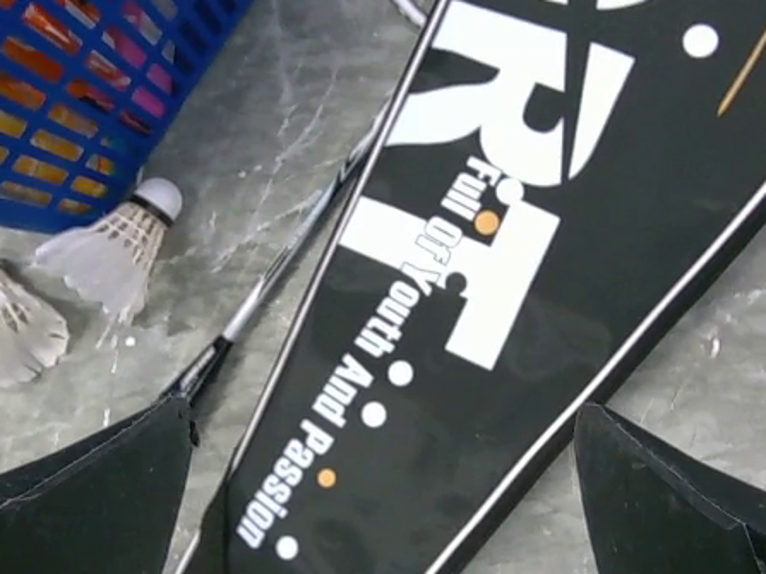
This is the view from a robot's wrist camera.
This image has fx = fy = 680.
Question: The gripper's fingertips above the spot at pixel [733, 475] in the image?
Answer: yep

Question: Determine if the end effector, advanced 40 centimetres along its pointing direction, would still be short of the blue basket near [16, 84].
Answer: nope

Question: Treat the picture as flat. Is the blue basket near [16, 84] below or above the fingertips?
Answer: above

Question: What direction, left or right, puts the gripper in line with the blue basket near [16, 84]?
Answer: left

